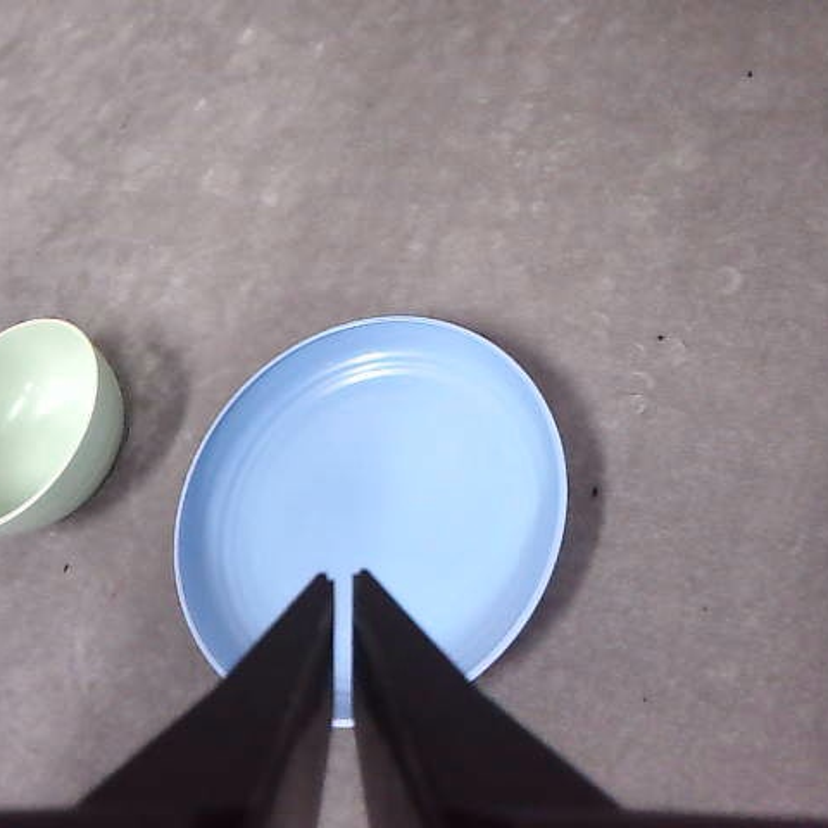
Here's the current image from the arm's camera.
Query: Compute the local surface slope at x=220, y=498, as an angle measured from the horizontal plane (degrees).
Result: about 42 deg
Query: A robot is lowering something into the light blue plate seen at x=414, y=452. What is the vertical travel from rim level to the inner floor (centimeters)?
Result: about 2.4 centimeters
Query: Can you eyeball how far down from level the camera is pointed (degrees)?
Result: about 57 deg
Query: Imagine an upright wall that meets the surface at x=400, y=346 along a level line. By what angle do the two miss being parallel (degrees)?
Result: about 47 deg
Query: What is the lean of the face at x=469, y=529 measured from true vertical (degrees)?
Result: about 79 deg
